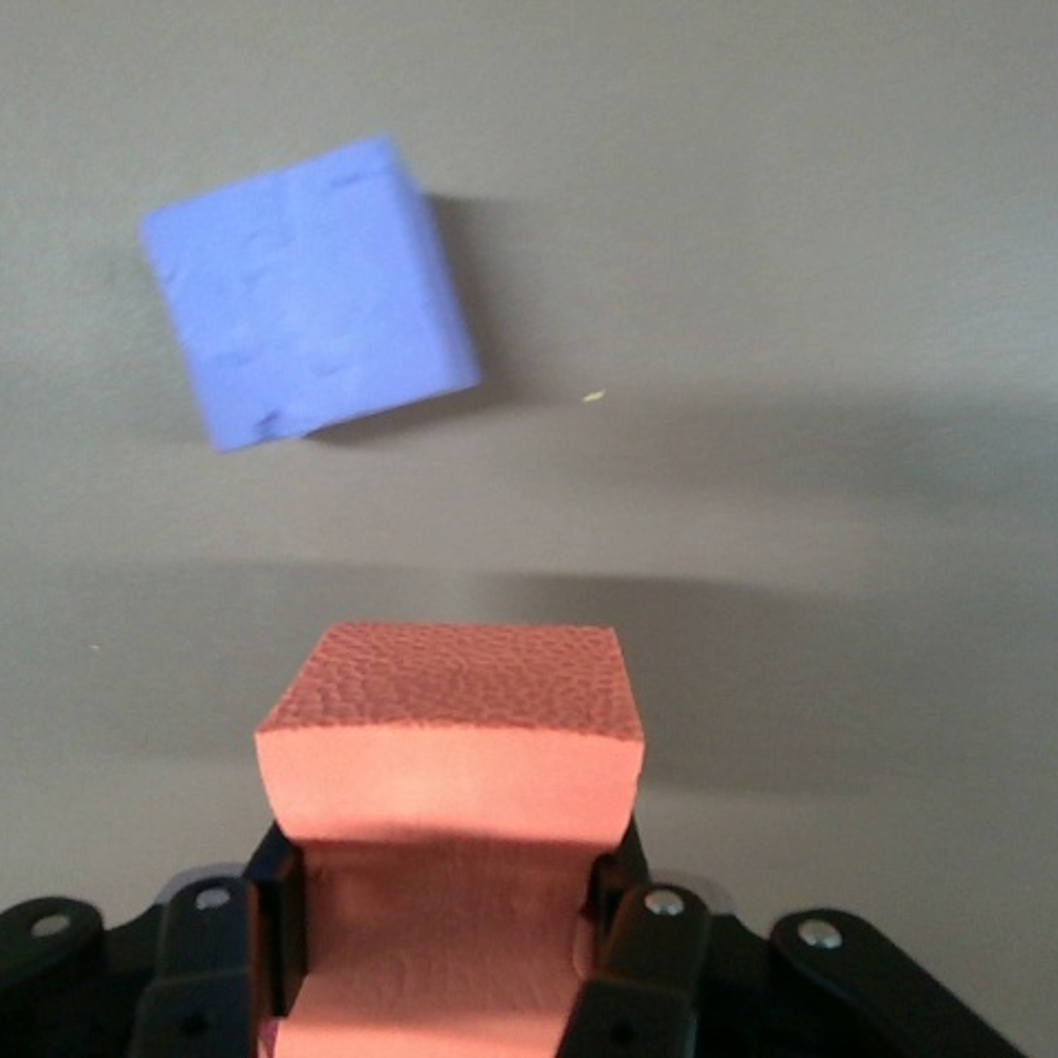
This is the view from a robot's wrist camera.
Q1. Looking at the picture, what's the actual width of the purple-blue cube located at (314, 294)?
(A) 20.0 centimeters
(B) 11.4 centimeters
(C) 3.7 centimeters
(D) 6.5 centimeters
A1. (D) 6.5 centimeters

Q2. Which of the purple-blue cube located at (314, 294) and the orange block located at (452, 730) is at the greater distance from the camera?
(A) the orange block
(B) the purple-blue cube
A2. (B) the purple-blue cube

